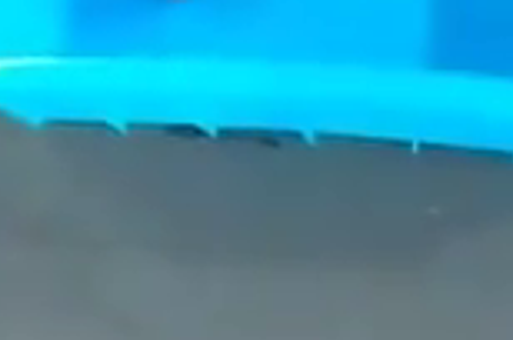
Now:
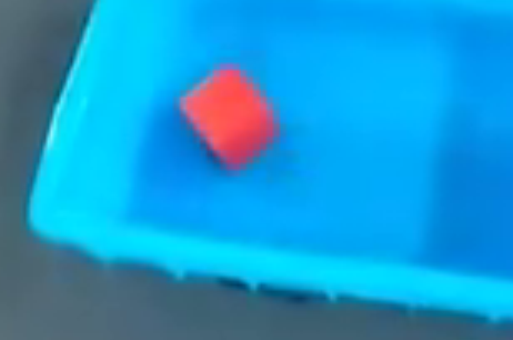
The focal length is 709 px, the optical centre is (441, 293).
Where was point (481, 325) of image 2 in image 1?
[504, 160]
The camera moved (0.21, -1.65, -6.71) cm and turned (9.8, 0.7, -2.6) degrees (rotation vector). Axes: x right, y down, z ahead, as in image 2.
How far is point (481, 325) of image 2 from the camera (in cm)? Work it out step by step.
In image 1: (504, 160)
Lens distortion: small
With the camera's turn undone = (504, 160) rotated by (-9.8, -0.7, 2.6) degrees = (497, 286)
Shift in y = 286 − 325 = -39 px
Pixels from centre = 286 − 293 = -7 px
Depth = (focal length × move down − pixels from centre × move ahead) / shift = (709 × (-1.65) − (-7) × (-6.71)) / (-39) = (-1169.85 − 46.97) / (-39) = -1216.82 / (-39) = 31.2 cm
